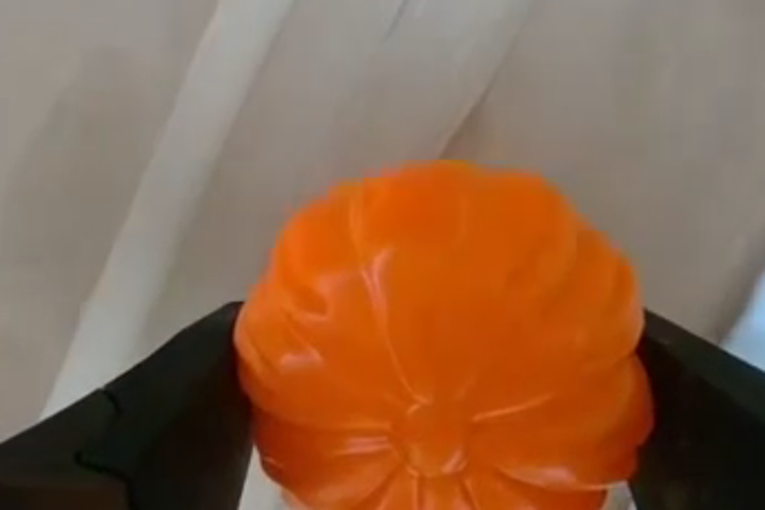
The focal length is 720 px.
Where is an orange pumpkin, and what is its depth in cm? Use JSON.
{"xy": [440, 324], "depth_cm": 7.9}
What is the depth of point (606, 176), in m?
0.117
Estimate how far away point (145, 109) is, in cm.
12.0
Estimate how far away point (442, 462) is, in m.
0.080
